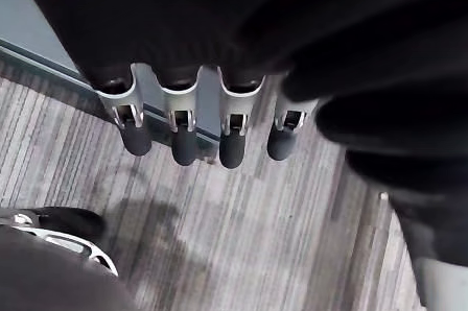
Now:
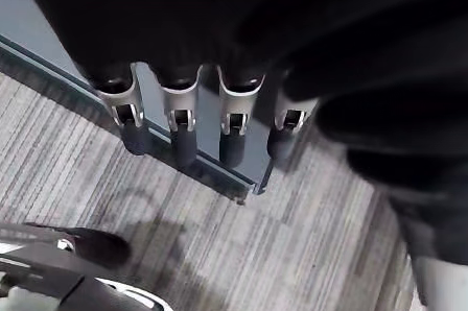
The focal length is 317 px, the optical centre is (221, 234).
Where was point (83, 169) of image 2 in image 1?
[41, 145]
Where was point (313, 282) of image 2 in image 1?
[292, 232]
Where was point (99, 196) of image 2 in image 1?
[63, 172]
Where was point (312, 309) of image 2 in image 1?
[293, 258]
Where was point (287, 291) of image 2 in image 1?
[268, 244]
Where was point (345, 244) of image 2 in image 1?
[319, 192]
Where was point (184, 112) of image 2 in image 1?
on the gripper
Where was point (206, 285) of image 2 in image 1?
[187, 248]
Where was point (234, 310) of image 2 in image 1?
[218, 269]
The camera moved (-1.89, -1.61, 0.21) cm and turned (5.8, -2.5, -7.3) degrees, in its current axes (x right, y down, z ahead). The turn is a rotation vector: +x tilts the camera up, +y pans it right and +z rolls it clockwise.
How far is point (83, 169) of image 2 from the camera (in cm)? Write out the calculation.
Match in image 1: (41, 145)
Lens distortion: small
Corrected for the turn = (41, 145) rotated by (-5.8, 2.5, 7.3) degrees = (73, 160)
Disparity in x = 73 − 83 = -10 px
Pixels from centre = 73 − 221 = -148 px
Depth = (focal length × move right − pixels from centre × move ahead) ÷ disparity = (317 × (-1.89) − (-148) × 0.21) ÷ (-10) = (-599.13 − (-31.08)) ÷ (-10) = -568.05 ÷ (-10) = 56.8 cm
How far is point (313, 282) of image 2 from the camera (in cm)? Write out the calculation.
Match in image 1: (292, 232)
Lens distortion: small
Corrected for the turn = (292, 232) rotated by (-5.8, 2.5, 7.3) degrees = (305, 274)
Disparity in x = 305 − 313 = -8 px, too small to triangulate
Depth by eye ≈ 72.3 cm
